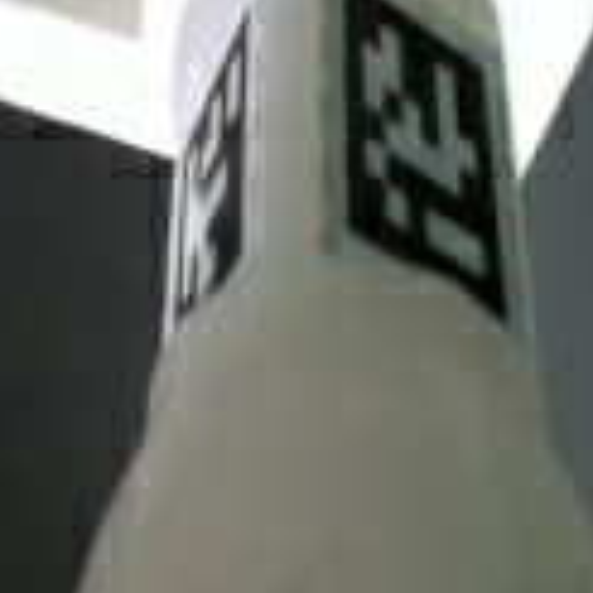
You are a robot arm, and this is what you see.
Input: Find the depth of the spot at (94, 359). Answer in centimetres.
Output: Approximately 28.6 centimetres
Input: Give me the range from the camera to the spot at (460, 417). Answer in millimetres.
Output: Approximately 68 millimetres
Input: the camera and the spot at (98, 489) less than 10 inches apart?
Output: No
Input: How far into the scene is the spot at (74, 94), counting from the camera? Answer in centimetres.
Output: Approximately 17.7 centimetres
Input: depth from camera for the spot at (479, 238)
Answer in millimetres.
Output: Approximately 84 millimetres
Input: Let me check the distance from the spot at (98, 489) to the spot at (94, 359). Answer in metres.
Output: Approximately 0.060 metres
